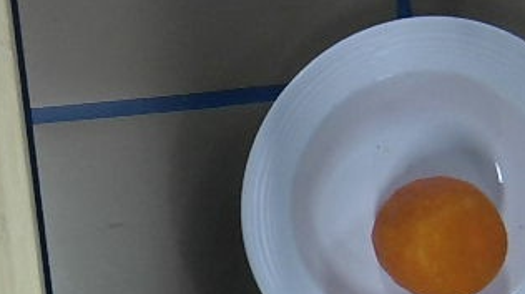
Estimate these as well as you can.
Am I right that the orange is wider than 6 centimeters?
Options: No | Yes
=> Yes
